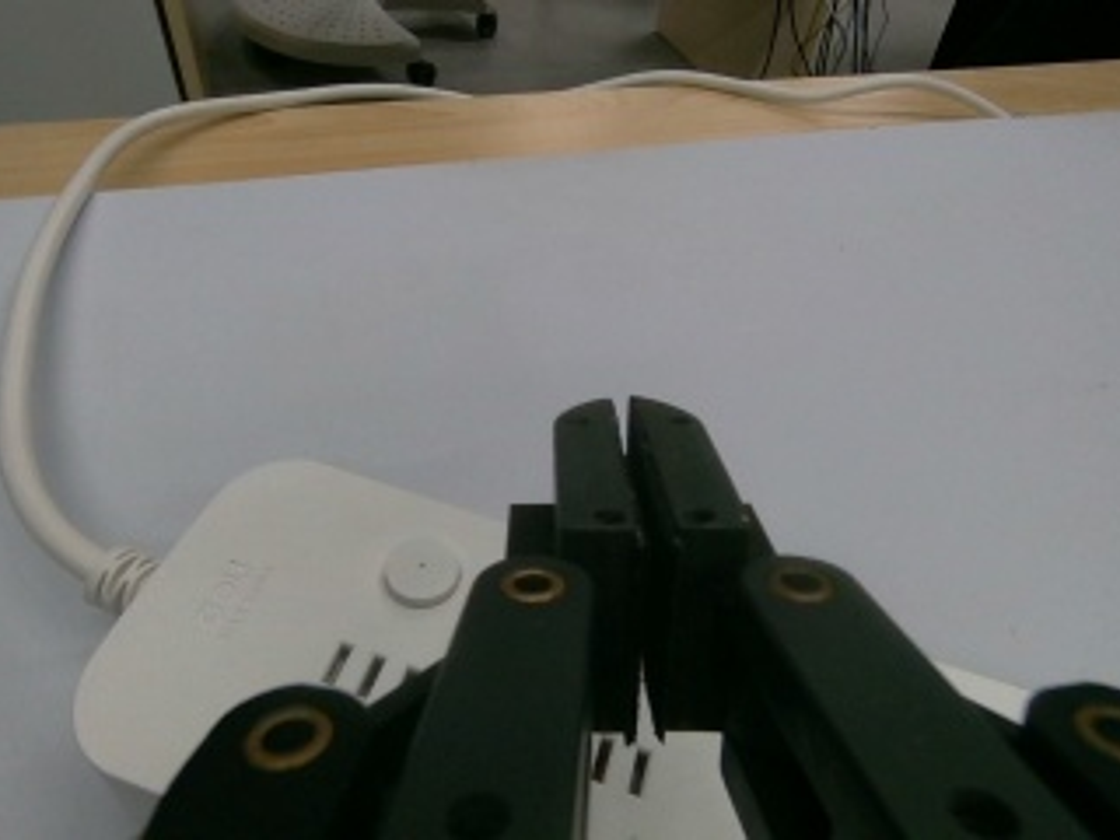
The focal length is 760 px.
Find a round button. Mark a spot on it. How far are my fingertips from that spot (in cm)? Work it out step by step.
Where the fingertips would meet: pixel (608, 470), depth ≈ 11.4 cm
Round button: pixel (421, 568), depth ≈ 14.4 cm
Forward = object depth − fingertip depth = 14.4 − 11.4 = 3.0 cm
Right of the fingertips ≈ -3.3 cm
Down from the fingertips ≈ 2.1 cm
Straight-line distance = √(forward² + right² + down²) = √(3.0² + (-3.3)² + 2.1²) = 4.9 cm
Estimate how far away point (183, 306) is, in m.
0.23
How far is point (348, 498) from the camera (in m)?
0.15
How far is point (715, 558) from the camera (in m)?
0.07
